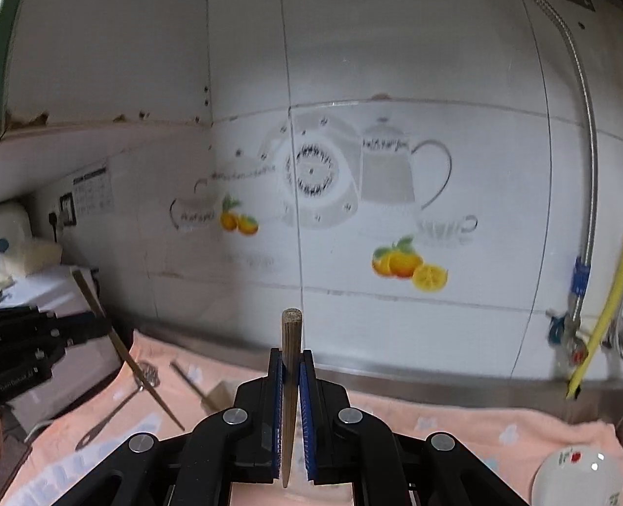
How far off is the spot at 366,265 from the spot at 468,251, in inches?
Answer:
5.3 in
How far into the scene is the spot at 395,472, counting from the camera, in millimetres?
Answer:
50 mm
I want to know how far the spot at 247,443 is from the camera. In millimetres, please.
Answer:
64 mm
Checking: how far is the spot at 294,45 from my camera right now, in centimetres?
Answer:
32.9 cm
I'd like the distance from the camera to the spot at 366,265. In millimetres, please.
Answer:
386 mm
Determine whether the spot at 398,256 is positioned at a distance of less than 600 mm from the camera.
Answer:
yes
